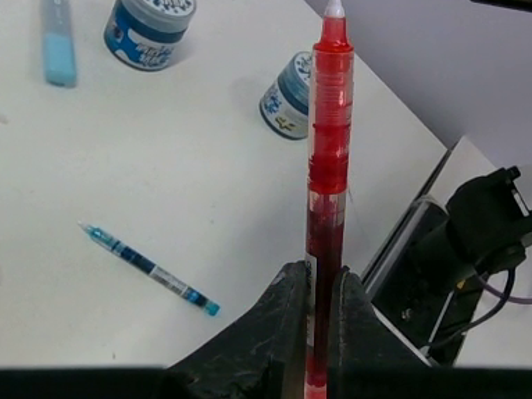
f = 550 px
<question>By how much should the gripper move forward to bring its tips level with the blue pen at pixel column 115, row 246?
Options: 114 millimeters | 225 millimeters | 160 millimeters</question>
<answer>160 millimeters</answer>
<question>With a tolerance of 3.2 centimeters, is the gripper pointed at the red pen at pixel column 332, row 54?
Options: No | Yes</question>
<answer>No</answer>
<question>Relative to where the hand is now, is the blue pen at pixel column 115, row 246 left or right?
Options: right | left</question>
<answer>left</answer>
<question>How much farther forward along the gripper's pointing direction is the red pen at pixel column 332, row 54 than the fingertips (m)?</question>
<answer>0.018 meters</answer>
